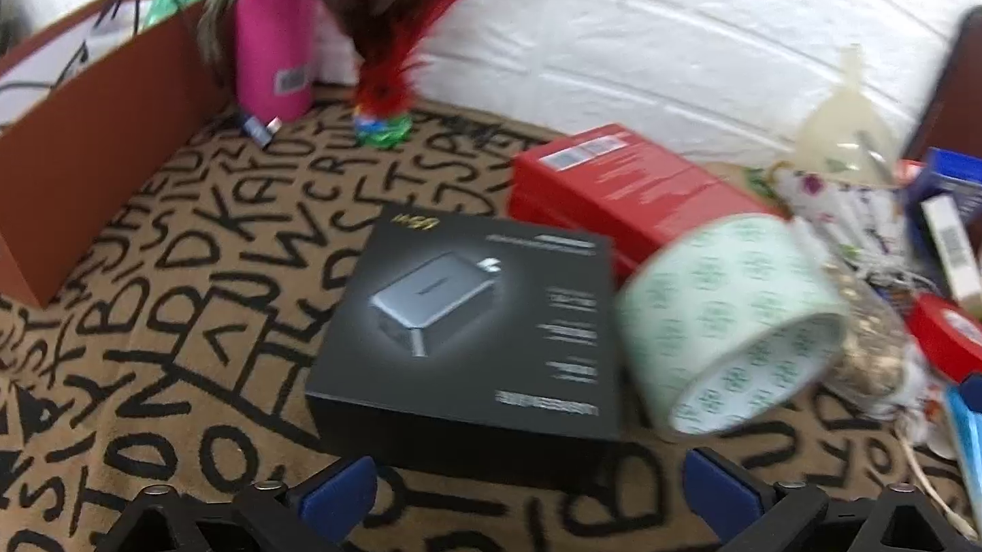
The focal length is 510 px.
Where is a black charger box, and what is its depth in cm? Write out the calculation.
Pixel: (468, 354)
Edges: (328, 325), (618, 368)
Size in pixels = √((618 - 328)² + (368 - 325)²) = 293 px
True size ≈ 10.1 cm
Depth = focal length × true size / size in pixels = 510 × 10.1 / 293 = 17.6 cm
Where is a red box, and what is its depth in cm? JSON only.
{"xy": [604, 180], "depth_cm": 26.3}
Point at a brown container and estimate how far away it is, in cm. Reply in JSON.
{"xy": [139, 88], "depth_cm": 21.5}
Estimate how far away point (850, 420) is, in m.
0.23
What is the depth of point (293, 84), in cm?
32.0
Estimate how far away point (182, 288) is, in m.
0.21
